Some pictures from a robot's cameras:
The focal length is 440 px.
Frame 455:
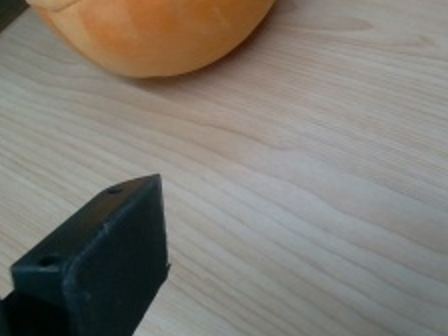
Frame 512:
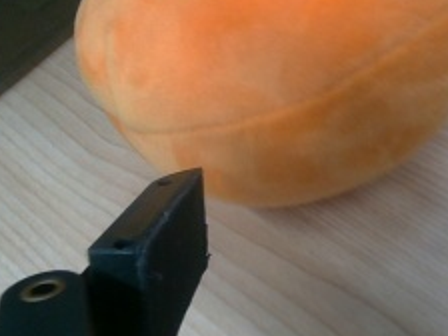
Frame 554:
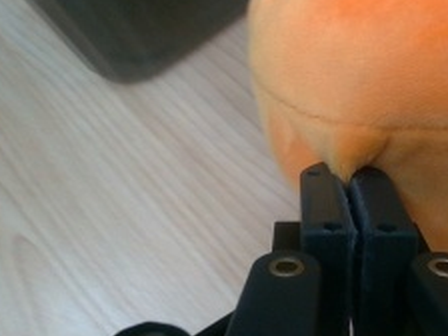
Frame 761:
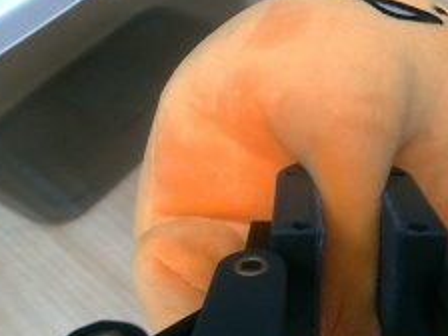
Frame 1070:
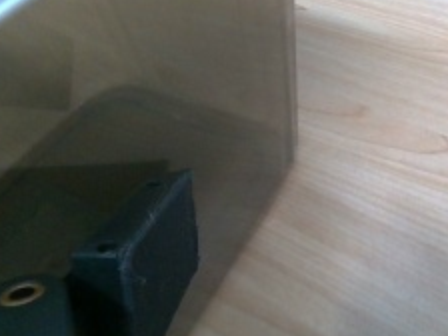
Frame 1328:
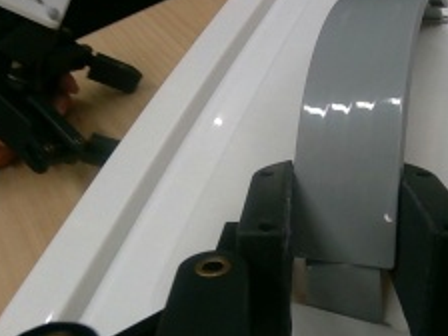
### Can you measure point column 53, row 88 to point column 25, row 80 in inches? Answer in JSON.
{"result_in": 2.2}

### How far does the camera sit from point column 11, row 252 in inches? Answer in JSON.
{"result_in": 12.5}

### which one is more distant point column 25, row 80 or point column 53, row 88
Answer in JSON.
{"result": "point column 53, row 88"}

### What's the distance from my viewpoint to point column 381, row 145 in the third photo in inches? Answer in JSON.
{"result_in": 4.1}

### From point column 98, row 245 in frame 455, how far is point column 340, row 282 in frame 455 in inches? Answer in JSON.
{"result_in": 4.9}

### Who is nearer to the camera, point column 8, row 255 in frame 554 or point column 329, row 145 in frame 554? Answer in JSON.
{"result": "point column 329, row 145 in frame 554"}

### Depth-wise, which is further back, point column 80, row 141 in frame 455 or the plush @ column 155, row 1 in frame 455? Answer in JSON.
{"result": "point column 80, row 141 in frame 455"}

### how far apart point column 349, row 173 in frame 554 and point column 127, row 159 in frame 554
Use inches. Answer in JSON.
{"result_in": 4.8}

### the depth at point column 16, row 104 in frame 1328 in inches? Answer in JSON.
{"result_in": 11.6}

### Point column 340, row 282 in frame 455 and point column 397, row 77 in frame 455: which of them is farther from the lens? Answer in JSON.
{"result": "point column 397, row 77 in frame 455"}

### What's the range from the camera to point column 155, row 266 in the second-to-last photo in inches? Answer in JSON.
{"result_in": 3.2}

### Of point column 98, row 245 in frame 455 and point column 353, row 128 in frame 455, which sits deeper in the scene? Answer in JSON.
{"result": "point column 353, row 128 in frame 455"}

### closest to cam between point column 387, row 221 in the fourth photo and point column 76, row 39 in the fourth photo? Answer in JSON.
{"result": "point column 387, row 221 in the fourth photo"}

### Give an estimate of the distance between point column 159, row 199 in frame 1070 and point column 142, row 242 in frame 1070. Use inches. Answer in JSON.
{"result_in": 0.6}

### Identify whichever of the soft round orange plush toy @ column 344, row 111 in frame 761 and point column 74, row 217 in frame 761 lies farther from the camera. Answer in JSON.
{"result": "point column 74, row 217 in frame 761"}

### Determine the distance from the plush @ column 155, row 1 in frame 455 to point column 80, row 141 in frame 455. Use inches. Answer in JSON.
{"result_in": 3.8}

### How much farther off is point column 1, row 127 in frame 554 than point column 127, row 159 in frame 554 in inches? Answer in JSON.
{"result_in": 1.3}

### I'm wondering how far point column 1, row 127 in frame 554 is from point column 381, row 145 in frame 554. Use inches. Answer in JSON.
{"result_in": 7.9}

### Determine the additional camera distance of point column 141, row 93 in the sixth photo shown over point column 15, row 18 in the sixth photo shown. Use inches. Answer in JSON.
{"result_in": 4.7}

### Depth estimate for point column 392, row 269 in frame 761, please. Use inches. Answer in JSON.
{"result_in": 3.1}

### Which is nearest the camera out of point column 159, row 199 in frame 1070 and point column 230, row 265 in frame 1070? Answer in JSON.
{"result": "point column 159, row 199 in frame 1070"}

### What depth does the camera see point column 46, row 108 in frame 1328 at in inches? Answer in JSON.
{"result_in": 12.0}

